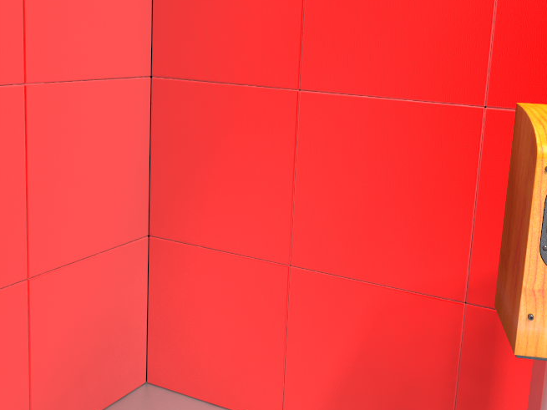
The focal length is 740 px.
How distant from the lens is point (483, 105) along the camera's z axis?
1.77 m

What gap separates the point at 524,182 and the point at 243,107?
1.01 metres

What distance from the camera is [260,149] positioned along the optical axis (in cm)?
209

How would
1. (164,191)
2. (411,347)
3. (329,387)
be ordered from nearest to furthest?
(411,347) < (329,387) < (164,191)

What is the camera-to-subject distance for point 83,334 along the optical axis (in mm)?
2144

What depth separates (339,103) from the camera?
1.95 m

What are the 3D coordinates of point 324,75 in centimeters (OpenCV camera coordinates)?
(14, -34, 196)

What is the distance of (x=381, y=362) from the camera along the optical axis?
2.04 metres

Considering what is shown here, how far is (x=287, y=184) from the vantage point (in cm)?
207

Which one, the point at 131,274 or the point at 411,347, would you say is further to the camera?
the point at 131,274

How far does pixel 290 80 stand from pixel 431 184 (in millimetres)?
474

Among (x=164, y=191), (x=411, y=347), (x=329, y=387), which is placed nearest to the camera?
(x=411, y=347)

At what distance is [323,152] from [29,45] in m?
0.80

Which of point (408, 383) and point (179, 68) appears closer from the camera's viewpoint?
point (408, 383)

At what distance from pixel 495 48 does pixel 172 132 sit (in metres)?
0.98

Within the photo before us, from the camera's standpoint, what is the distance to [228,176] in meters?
2.16

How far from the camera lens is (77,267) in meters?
2.07

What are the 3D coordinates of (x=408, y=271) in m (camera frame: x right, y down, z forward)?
(0.35, 0.17, 1.95)

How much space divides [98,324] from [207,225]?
1.41 ft

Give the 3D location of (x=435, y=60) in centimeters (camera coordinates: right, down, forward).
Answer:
(40, -36, 181)

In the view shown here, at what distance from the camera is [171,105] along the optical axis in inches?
86.9

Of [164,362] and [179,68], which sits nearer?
[179,68]

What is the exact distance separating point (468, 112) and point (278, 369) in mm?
937
